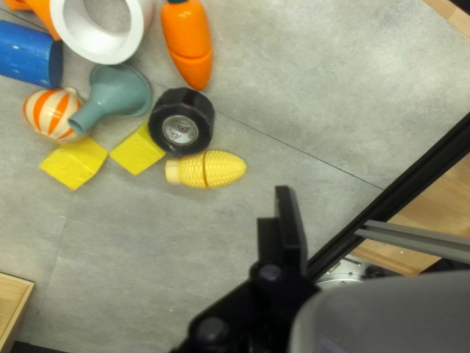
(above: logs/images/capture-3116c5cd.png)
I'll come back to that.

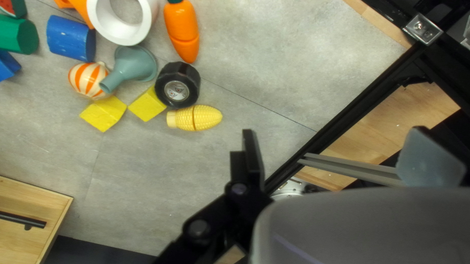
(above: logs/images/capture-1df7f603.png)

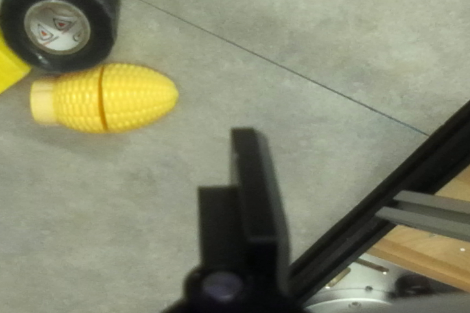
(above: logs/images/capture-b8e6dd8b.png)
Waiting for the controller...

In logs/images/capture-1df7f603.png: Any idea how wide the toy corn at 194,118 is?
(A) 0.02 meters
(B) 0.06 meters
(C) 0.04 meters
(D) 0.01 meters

(C) 0.04 meters

